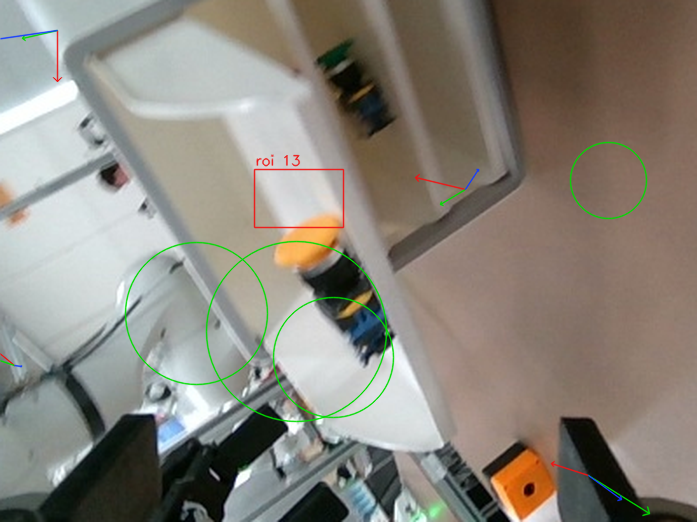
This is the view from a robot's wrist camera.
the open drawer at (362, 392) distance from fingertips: 15 inches
